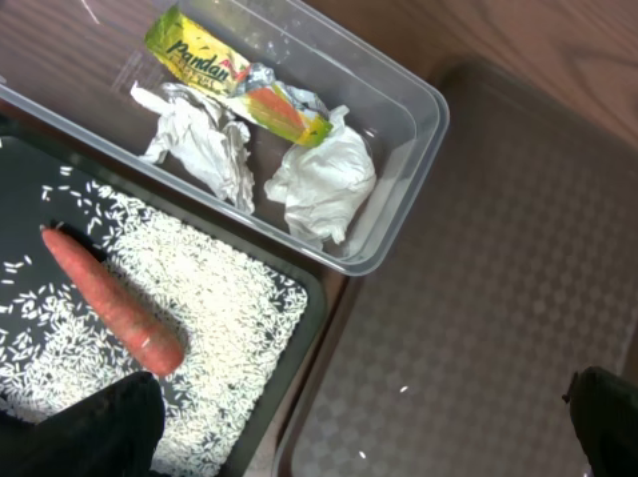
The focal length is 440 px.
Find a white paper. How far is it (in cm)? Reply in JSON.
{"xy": [202, 133], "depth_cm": 29.4}
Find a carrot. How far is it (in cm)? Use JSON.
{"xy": [142, 333], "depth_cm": 29.2}
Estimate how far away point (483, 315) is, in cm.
38.4
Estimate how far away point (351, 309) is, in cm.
35.3
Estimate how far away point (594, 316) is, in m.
0.414
